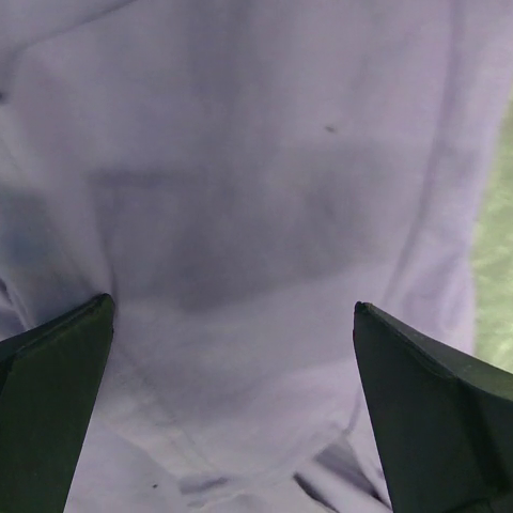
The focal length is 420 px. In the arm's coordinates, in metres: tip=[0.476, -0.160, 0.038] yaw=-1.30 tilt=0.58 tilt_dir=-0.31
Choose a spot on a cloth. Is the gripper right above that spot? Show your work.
Cloth: pixel (244, 168)
Where the gripper would land: (220, 289)
Error right in the image ≈ 0.010 m
Error up in the image ≈ 0.046 m
Image right, in the arm's axes = (cos(yaw), sin(yaw)) = (cos(-1.30), sin(-1.30)) = (0.267, -0.964)
Image up, in the arm's axes = (-sin(yaw), cos(yaw)) = (0.964, 0.267)
Move = error right × image right + error up × image up = 0.010 × (0.267, -0.964) + 0.046 × (0.964, 0.267) = (0.047, 0.003) m
New position = tip + move = (0.476, -0.160) + (0.047, 0.003) = (0.523, -0.157) m
Distance to move = √(0.047² + 0.003²) = 0.047 m
Lined up (within 0.02 m)? 0.047 ≥ 0.02, so no
